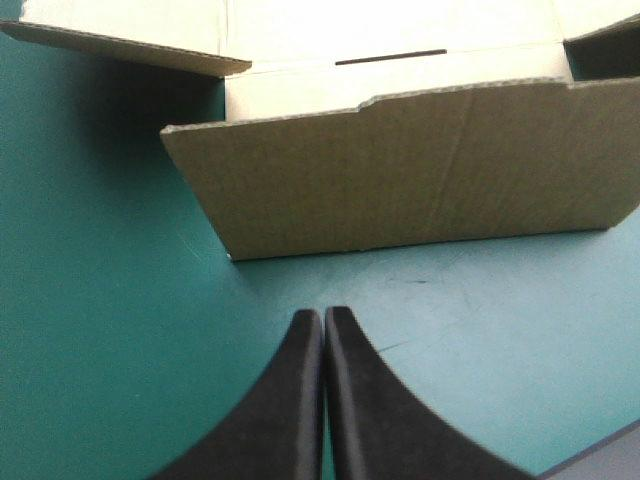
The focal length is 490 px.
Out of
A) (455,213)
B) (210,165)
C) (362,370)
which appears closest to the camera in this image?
(362,370)

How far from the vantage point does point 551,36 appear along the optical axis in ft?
0.845

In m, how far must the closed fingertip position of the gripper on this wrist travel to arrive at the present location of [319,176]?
0.063

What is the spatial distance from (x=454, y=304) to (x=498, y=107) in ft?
0.349

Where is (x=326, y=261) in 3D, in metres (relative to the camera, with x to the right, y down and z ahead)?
(0.005, 0.021, 0.229)

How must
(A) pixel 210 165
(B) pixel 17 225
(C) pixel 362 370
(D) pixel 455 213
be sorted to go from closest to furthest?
(C) pixel 362 370 < (A) pixel 210 165 < (D) pixel 455 213 < (B) pixel 17 225

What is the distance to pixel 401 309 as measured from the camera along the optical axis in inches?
8.65

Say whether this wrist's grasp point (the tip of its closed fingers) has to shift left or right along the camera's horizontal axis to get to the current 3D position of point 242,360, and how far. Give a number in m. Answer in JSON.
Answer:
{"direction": "left", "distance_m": 0.034}

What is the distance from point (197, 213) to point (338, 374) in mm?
169

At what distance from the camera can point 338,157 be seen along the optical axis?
0.510 ft

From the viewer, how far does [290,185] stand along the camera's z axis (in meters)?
0.169

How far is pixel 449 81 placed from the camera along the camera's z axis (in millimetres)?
254

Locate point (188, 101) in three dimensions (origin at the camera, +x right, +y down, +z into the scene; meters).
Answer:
(-0.067, -0.060, 0.262)

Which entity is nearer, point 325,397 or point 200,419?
point 325,397

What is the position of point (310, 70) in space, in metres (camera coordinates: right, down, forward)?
(-0.003, -0.077, 0.262)

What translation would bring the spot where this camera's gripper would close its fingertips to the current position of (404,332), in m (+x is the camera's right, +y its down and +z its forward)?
(0.037, 0.020, 0.096)

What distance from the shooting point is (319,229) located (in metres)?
0.205

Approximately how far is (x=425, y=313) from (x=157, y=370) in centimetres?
12.0

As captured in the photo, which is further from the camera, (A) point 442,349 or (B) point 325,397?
(A) point 442,349

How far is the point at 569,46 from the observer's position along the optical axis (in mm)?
255

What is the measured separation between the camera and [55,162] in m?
0.255

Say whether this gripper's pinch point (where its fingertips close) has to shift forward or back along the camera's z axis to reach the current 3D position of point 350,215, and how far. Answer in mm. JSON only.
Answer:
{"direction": "forward", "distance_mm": 75}

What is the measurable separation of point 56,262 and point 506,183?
0.204 m

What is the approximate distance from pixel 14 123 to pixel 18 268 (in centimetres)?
8.1

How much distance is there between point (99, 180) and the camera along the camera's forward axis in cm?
25.0

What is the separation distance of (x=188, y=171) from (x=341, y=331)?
0.267 feet
